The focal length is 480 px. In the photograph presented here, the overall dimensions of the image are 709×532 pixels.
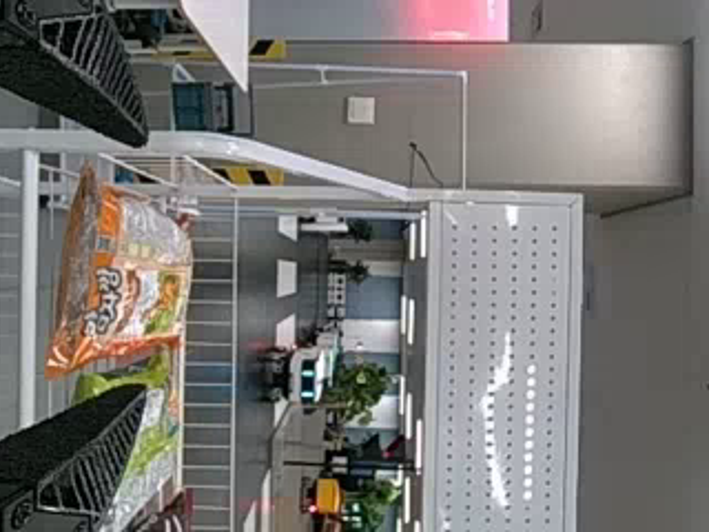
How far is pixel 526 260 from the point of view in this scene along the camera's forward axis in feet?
2.017

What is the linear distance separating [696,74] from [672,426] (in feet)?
5.371

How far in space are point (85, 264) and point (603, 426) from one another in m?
3.234

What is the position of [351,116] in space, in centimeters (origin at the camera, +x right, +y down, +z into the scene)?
(-1.8, -70.3, 225.0)

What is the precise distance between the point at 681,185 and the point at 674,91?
428 millimetres

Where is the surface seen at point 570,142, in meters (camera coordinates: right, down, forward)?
(0.990, -0.566, 2.230)

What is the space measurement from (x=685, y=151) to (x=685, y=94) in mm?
265

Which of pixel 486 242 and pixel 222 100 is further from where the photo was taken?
pixel 222 100

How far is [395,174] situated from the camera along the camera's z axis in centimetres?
226.3

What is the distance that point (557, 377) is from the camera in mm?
630

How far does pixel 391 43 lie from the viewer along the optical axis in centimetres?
231.7

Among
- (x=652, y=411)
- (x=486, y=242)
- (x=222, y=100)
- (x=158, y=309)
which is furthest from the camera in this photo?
(x=652, y=411)

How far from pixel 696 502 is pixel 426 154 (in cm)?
194.6

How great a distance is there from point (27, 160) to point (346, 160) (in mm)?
1963

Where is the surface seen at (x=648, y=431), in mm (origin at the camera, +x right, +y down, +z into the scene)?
(1511, 852, 2512)

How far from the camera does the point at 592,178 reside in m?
2.227

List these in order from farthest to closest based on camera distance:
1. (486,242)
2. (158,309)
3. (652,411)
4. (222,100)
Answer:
(652,411)
(222,100)
(486,242)
(158,309)

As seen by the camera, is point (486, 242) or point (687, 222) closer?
point (486, 242)

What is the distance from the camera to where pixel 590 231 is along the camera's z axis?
10.421 ft

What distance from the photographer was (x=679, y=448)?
89.36 inches

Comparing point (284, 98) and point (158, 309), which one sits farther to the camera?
point (284, 98)

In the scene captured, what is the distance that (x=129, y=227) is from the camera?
16.37 inches

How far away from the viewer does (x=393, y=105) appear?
2.255 meters
